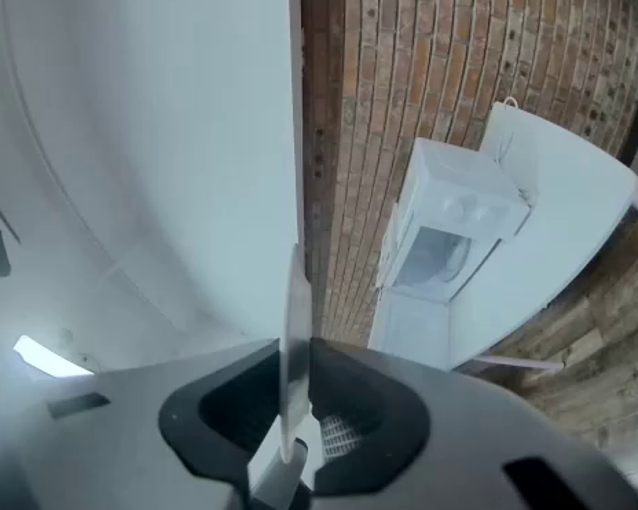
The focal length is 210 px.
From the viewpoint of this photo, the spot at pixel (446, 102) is 55 centimetres away.
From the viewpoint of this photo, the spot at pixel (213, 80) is 56 centimetres away.
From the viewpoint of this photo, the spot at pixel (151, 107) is 66 centimetres away.
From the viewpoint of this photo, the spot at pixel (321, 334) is 226 centimetres away.
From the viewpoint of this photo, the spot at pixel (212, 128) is 70 centimetres away.
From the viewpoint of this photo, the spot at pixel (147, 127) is 75 centimetres away.
